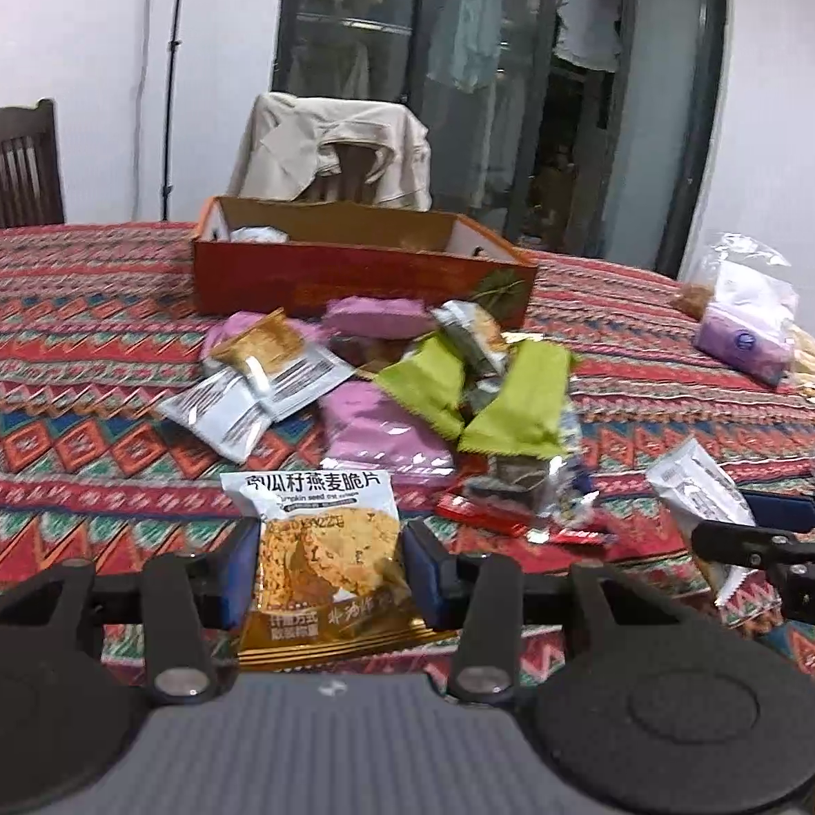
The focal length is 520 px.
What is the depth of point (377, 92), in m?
1.99
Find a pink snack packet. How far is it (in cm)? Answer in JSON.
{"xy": [371, 432], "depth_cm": 28.5}
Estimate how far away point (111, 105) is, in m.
1.33
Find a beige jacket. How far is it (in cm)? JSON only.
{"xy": [290, 133], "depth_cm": 123.2}
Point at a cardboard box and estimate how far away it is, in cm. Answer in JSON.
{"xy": [344, 248], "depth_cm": 42.2}
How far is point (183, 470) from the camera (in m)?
0.27
